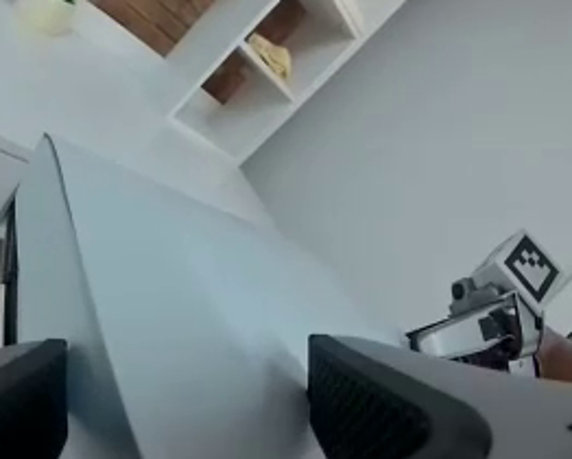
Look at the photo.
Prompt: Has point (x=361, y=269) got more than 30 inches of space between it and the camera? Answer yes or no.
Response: Yes.

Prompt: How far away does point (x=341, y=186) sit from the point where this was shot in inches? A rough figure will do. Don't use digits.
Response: Forty-six inches.

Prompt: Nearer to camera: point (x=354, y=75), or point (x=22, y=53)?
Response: Point (x=22, y=53).

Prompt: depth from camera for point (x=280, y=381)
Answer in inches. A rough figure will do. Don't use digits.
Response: Four inches.

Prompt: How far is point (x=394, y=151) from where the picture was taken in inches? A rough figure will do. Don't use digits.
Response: Forty-three inches.

